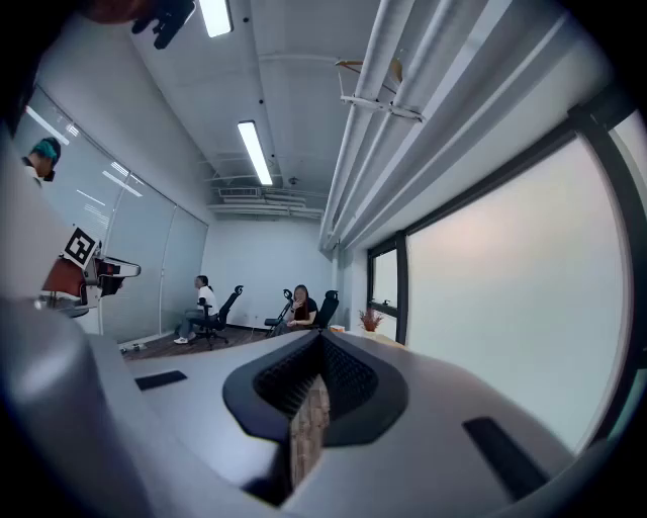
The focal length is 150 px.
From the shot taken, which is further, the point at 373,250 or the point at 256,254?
the point at 256,254

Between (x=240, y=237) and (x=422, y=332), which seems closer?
(x=422, y=332)

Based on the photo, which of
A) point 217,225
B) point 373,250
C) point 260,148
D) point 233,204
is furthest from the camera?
point 217,225

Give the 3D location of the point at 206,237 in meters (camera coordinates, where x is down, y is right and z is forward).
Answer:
(-0.484, -2.821, 3.168)

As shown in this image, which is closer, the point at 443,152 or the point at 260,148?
the point at 443,152

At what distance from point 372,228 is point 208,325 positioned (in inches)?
111.75

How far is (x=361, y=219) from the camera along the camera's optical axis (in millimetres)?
1918

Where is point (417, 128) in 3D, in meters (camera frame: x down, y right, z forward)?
(-0.722, 0.528, 0.627)

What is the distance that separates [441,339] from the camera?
94.9cm

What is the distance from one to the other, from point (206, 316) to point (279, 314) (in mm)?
1555

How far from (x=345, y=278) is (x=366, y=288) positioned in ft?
2.101

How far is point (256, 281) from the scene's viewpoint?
329.1 cm

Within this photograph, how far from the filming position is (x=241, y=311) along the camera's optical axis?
10.369 ft

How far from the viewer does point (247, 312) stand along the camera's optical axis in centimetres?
317.6

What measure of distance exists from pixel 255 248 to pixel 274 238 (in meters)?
0.513

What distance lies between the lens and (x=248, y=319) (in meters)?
3.159

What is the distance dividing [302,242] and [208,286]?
216.0 centimetres

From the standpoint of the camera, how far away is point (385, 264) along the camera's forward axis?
200.2 cm

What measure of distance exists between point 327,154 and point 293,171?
2.504 ft

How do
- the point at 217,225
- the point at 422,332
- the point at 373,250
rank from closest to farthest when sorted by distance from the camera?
1. the point at 422,332
2. the point at 373,250
3. the point at 217,225

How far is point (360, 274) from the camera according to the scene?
2.416 meters

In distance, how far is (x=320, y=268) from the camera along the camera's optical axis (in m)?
3.499

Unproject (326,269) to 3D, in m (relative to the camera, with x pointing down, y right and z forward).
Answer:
(0.287, 0.066, 3.510)
